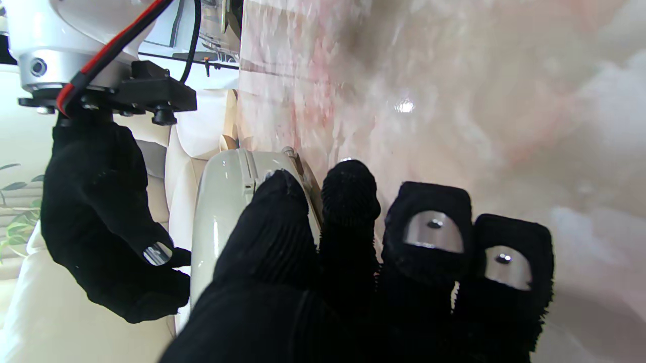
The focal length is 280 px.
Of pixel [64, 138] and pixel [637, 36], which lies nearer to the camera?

pixel [637, 36]

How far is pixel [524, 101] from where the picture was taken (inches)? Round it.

4

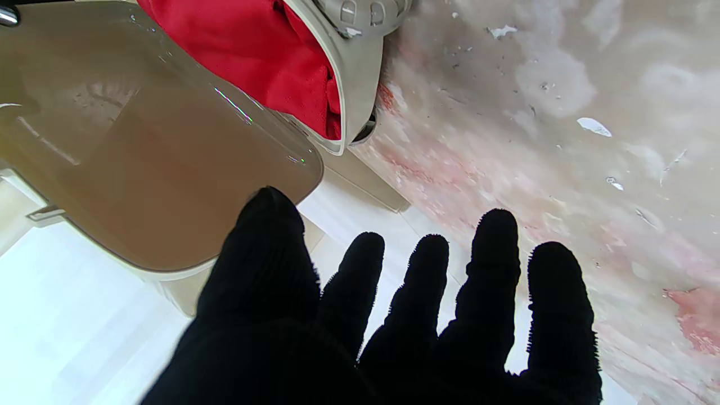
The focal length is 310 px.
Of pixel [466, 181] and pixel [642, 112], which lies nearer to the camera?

pixel [642, 112]

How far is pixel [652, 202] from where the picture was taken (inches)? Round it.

7

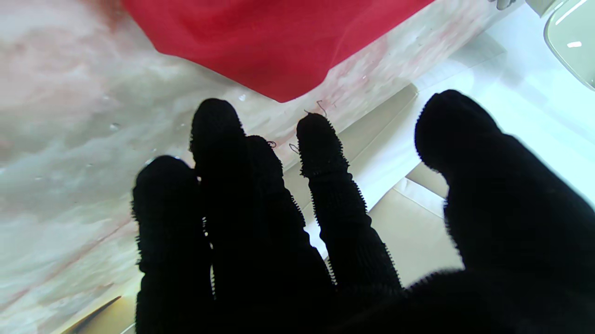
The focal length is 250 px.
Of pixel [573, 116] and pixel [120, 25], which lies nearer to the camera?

pixel [120, 25]

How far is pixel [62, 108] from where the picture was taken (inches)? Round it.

4

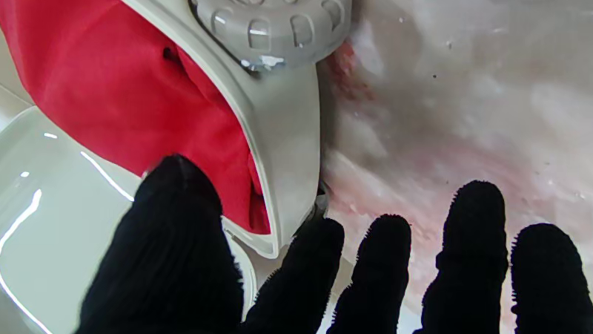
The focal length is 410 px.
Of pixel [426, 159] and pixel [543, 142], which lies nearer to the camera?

pixel [543, 142]

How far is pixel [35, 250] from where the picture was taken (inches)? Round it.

14

